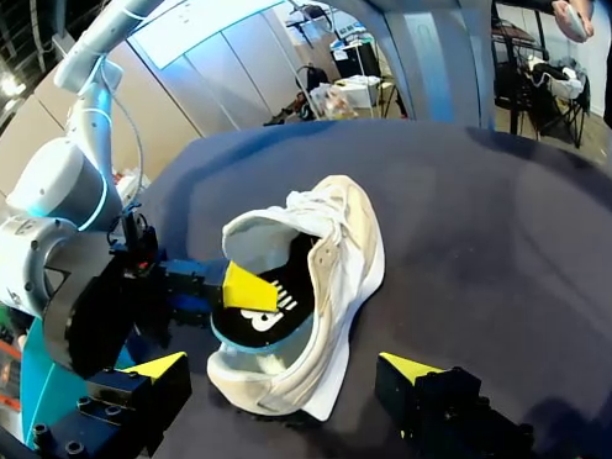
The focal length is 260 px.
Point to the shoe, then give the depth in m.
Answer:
(323, 267), 0.187 m

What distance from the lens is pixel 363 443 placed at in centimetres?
17.0

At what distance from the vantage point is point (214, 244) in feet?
1.441

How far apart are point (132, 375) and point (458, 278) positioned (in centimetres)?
28.3

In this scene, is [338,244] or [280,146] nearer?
[338,244]

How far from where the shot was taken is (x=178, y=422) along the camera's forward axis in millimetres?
237

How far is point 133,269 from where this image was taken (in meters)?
0.147

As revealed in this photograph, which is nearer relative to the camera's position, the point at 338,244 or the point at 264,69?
the point at 338,244

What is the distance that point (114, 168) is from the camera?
1.624 m

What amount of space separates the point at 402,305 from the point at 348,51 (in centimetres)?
264.8

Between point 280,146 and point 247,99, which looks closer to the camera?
point 280,146

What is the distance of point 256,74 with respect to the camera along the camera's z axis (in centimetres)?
228.0

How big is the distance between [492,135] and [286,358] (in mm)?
472

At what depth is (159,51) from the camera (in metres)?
1.334

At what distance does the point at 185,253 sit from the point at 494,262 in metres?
0.495

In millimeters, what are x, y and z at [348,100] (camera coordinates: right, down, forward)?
(402, -1180, 2157)

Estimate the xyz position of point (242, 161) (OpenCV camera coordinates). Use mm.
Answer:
(-152, -170, 611)

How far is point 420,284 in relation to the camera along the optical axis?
0.835 feet
